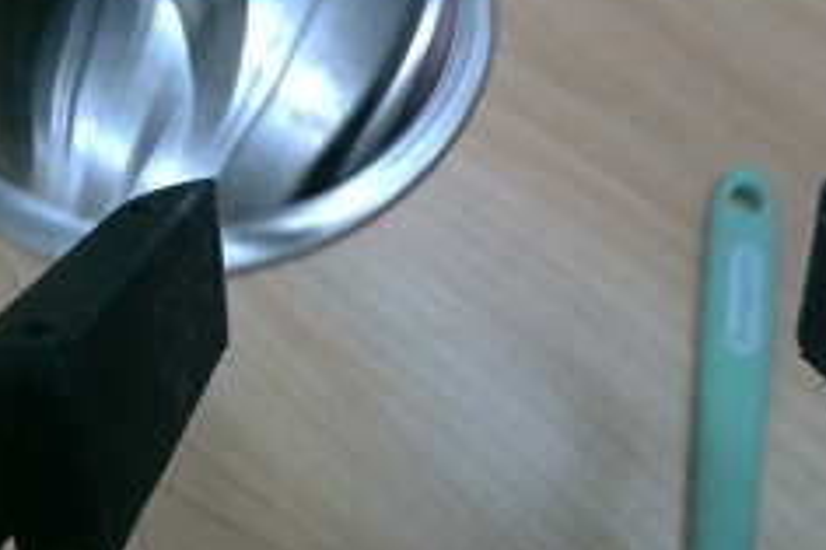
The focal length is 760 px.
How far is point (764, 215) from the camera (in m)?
0.175
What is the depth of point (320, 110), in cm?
18.2
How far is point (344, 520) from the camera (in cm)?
14.6
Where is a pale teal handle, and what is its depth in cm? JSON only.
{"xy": [740, 320], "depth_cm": 16.4}
